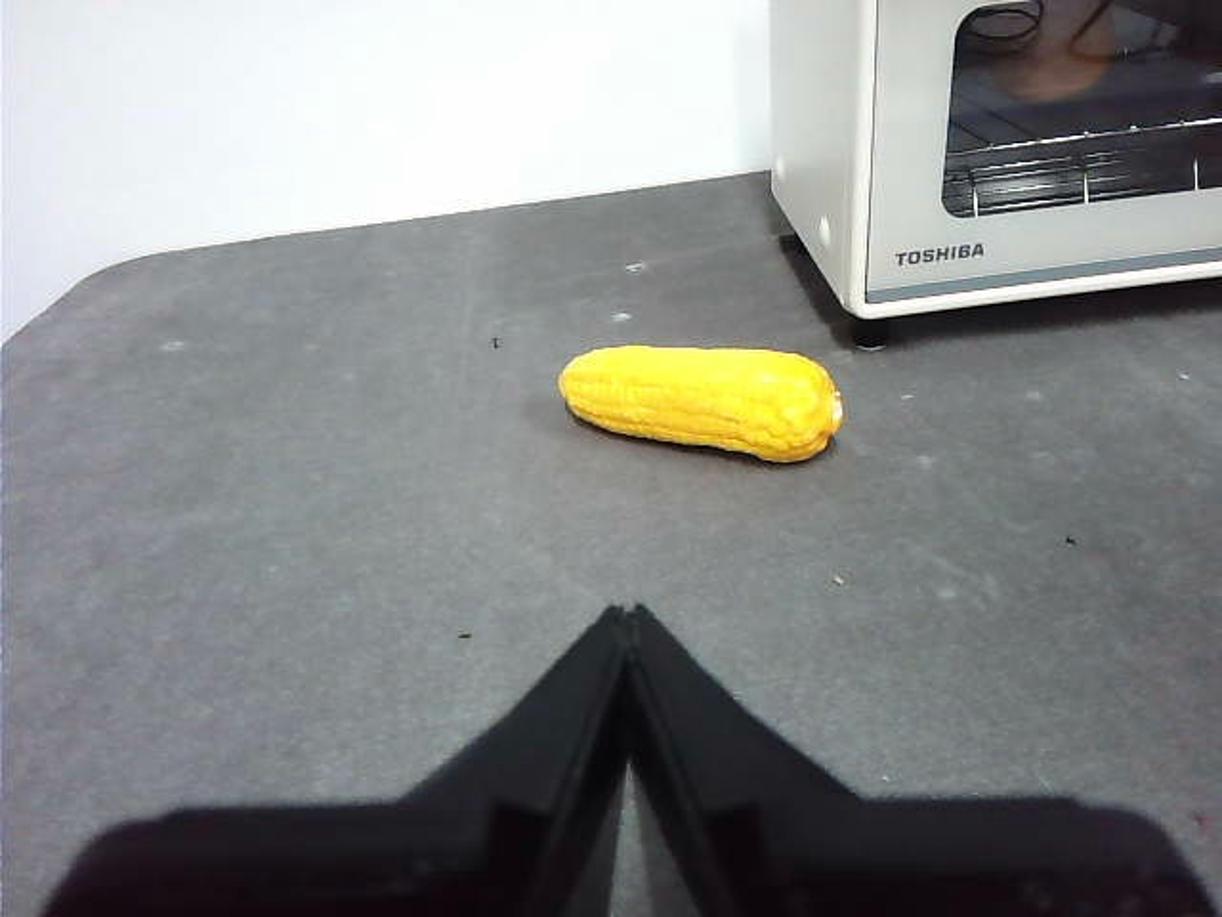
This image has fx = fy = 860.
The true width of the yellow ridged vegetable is 0.043 m.
